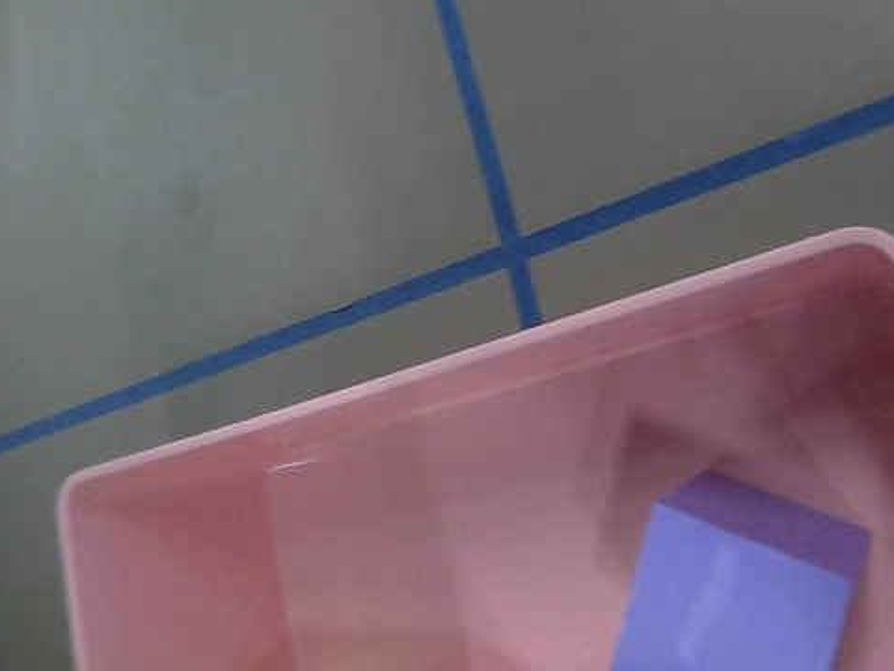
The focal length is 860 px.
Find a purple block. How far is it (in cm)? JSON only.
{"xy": [736, 589], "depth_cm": 26.1}
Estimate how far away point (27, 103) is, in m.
0.542
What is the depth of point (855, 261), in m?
0.269
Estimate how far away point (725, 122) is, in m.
0.341
